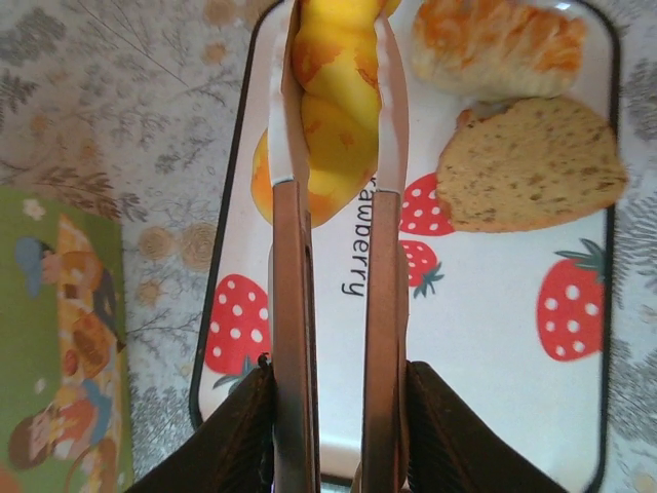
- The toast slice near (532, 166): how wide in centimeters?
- About 11.0 cm.
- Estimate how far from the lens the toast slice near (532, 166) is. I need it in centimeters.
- About 25.3 cm.
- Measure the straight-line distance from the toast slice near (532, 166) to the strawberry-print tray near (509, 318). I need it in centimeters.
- About 10.1 cm.
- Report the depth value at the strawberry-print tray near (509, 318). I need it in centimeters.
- About 26.8 cm.
